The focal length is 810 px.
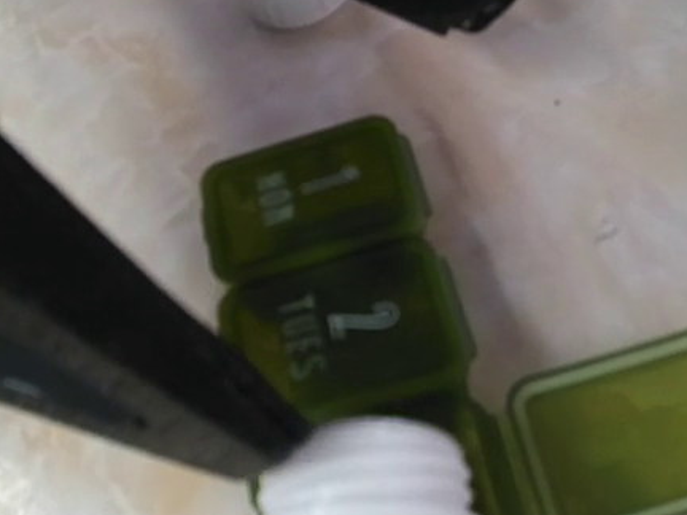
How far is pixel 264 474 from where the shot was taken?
0.10m

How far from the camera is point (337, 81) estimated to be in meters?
0.20

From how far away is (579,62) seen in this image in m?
0.18

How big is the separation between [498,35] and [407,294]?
0.09 m

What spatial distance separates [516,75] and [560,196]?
36mm

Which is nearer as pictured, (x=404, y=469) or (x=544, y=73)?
(x=404, y=469)

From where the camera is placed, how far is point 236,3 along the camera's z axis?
0.22 metres

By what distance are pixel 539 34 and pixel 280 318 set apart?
0.10 meters

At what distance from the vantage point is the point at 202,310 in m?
0.17

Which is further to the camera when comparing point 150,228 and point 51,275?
point 150,228

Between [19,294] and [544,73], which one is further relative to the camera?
[544,73]

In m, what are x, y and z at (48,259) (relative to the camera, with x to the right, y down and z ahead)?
(-0.026, 0.000, 0.068)

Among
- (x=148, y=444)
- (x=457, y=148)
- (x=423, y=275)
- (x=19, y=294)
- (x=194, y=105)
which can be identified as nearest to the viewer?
(x=19, y=294)

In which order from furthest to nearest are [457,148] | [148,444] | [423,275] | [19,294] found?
[457,148], [423,275], [148,444], [19,294]

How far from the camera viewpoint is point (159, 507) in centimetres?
15.0

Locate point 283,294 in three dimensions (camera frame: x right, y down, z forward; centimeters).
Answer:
(-1.0, 0.6, 14.0)

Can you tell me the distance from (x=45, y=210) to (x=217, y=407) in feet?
0.09

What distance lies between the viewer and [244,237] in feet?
0.49

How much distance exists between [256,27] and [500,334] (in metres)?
0.11

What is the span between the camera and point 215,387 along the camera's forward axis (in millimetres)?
79

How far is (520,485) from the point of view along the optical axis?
0.12 meters

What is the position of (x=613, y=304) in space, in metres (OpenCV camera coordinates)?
(0.052, 0.009, 0.152)

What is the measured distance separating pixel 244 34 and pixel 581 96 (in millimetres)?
90
